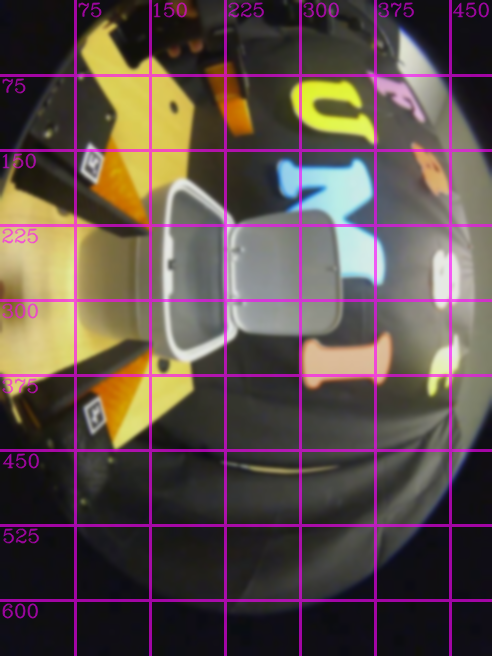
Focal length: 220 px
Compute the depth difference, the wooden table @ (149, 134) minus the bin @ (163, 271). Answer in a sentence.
The distance from the camera to the wooden table @ (149, 134) exceeds that to the bin @ (163, 271) by 17.0 cm.
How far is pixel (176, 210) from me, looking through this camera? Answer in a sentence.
Seen from the camera, pixel (176, 210) lies at a depth of 26.0 cm.
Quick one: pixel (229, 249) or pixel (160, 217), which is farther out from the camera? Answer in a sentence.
Between pixel (160, 217) and pixel (229, 249), the more distant from the lens is pixel (229, 249).
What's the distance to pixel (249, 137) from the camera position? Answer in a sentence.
The camera depth at pixel (249, 137) is 46.0 cm.
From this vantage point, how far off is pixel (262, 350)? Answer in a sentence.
The distance between the lens and pixel (262, 350) is 60.2 cm.
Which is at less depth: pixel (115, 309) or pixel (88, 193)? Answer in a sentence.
In this photo, of pixel (115, 309) and pixel (88, 193), the one closer to the camera is pixel (88, 193).
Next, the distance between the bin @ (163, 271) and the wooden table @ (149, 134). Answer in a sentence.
The distance of the bin @ (163, 271) from the wooden table @ (149, 134) is about 53.0 cm.
